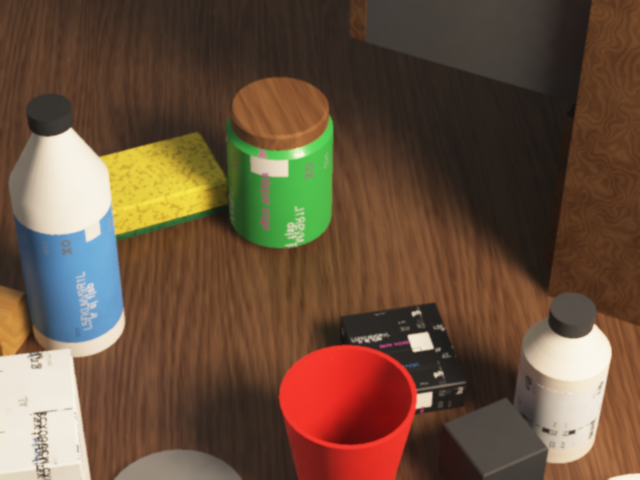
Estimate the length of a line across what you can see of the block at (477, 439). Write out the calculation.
Actual size ≈ 6.5 cm
Edge pixels: (441, 439), (539, 439)
Size in pixels = 539 − 441 = 98 px
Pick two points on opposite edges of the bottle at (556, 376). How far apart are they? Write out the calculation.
Actual size ≈ 5.8 cm
Edge pixels: (519, 369), (604, 385)
Size in pixels = √((604 − 519)² + (385 − 369)²) = 86 px
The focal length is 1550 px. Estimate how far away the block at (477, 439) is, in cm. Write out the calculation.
Distance from the camera = focal length × actual size / size in pixels = 1550 × 6.5 / 98 = 102.8 cm
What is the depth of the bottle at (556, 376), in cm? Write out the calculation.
Distance from the camera = focal length × actual size / size in pixels = 1550 × 5.8 / 86 = 104.5 cm
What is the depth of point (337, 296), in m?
1.195
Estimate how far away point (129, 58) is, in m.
1.419
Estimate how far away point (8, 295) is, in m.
1.136
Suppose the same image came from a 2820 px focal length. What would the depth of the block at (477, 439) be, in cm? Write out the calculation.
Distance from the camera = focal length × actual size / size in pixels = 2820 × 6.5 / 98 = 187.0 cm
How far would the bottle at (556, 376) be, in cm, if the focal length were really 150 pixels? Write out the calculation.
Distance from the camera = focal length × actual size / size in pixels = 150 × 5.8 / 86 = 10.1 cm
